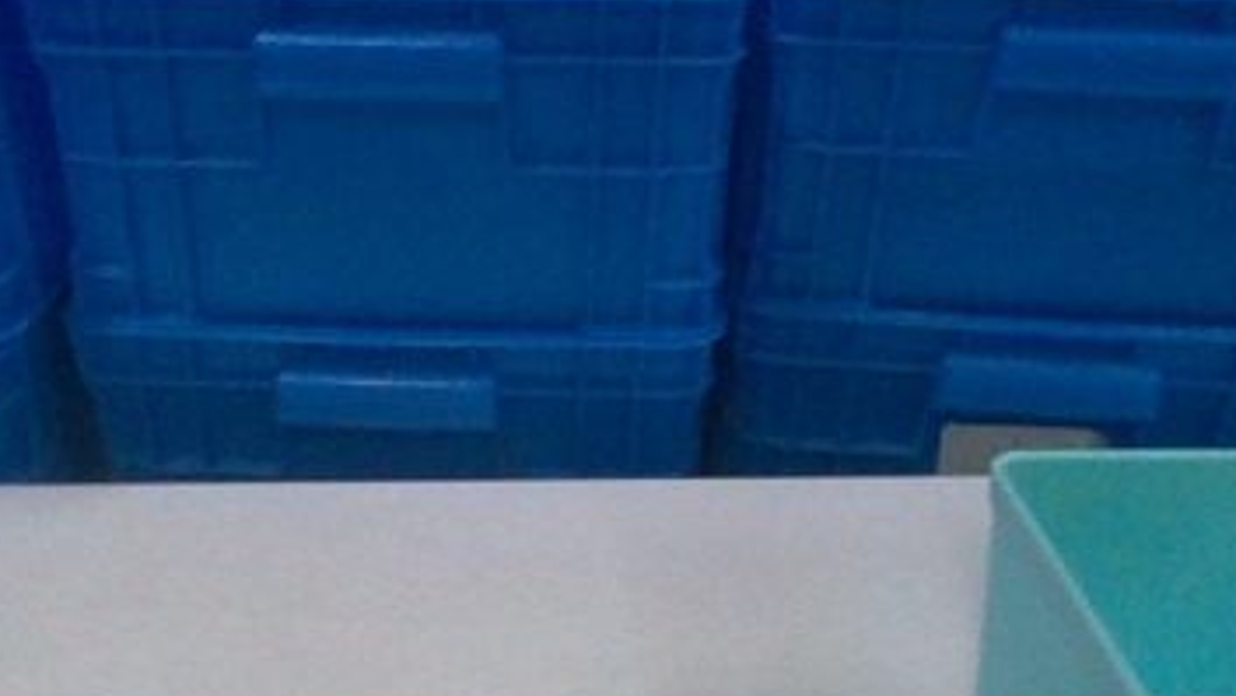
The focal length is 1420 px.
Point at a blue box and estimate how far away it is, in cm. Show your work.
Position in the image: (236, 396)
Endpoints: (95, 398), (701, 405)
Size in pixels = sqrt((701 - 95)^2 + (405 - 398)^2) = 606 px
Actual size ≈ 29.3 cm
Depth = focal length * actual size / size in pixels = 1420 * 29.3 / 606 = 68.7 cm
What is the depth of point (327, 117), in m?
0.609
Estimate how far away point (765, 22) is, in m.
0.636
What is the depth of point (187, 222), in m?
0.639
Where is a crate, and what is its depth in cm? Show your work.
Position in the image: (484, 148)
Endpoints: (54, 96), (730, 96)
Size in pixels = 730 - 54 = 676 px
Actual size ≈ 29.1 cm
Depth = focal length * actual size / size in pixels = 1420 * 29.1 / 676 = 61.1 cm
